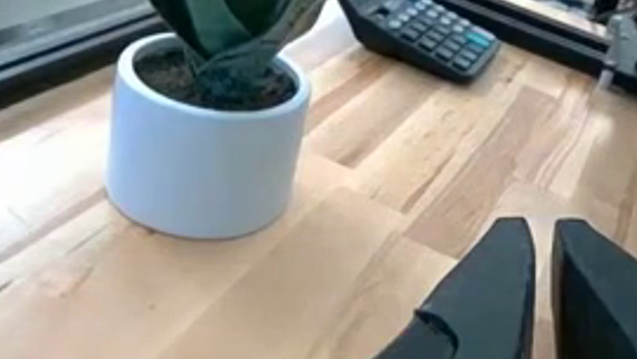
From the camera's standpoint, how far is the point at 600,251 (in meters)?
0.088

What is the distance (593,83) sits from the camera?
2.383 feet

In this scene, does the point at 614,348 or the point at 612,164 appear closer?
the point at 614,348

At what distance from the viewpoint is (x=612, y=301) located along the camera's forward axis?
0.075 m

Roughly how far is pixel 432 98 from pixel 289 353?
12.48 inches

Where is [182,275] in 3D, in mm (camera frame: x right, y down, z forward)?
(-63, 45, 395)

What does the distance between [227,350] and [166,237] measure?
8.3 centimetres

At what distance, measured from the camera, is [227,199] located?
409mm

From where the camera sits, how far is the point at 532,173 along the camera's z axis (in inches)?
21.51

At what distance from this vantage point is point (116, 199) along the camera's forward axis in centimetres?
42.7

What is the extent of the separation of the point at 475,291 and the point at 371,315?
0.320m

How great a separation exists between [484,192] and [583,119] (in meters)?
0.193

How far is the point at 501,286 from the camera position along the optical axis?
8.0 centimetres

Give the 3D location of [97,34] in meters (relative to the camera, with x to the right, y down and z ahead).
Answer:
(-0.147, -0.101, 0.561)

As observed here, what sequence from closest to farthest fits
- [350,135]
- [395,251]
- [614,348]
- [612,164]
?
1. [614,348]
2. [395,251]
3. [350,135]
4. [612,164]

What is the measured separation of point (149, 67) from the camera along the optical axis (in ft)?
1.378

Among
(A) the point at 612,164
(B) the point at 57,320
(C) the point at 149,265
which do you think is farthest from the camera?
(A) the point at 612,164

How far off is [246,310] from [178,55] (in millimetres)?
142

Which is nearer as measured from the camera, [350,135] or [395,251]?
[395,251]

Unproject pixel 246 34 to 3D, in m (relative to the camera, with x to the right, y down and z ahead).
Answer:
(-0.032, -0.069, 0.374)

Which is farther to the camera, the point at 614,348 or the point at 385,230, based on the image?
the point at 385,230

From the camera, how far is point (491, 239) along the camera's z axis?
0.306ft

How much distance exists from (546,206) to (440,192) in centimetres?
7.7
